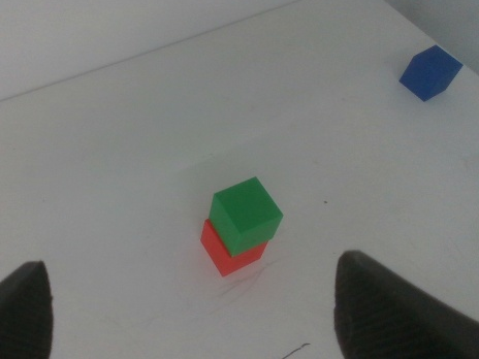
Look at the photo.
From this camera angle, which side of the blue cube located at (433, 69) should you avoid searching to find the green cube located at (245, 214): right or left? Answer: Right.
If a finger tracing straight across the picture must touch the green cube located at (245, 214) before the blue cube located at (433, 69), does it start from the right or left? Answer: Left.
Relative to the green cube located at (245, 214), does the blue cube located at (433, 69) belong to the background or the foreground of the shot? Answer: The background.
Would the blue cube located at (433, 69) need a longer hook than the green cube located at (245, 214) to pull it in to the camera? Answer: Yes.
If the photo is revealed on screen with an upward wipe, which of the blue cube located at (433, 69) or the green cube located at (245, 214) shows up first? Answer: The green cube.
